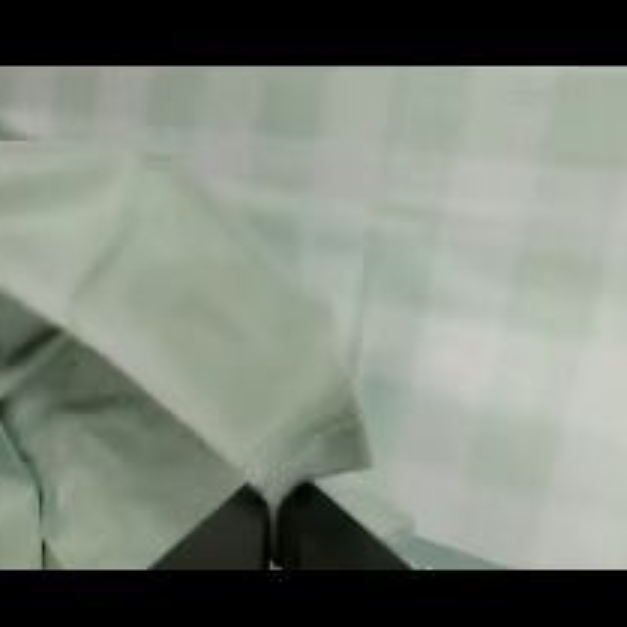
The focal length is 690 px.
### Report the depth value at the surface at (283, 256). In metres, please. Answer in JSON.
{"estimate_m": 0.403}

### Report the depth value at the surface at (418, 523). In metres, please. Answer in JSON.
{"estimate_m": 0.374}

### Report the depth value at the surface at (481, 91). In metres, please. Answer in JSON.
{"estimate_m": 0.357}

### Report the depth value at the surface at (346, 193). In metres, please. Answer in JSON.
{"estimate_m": 0.387}

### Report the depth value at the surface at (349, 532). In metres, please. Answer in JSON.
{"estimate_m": 0.147}

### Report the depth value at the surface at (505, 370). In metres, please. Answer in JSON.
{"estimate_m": 0.356}

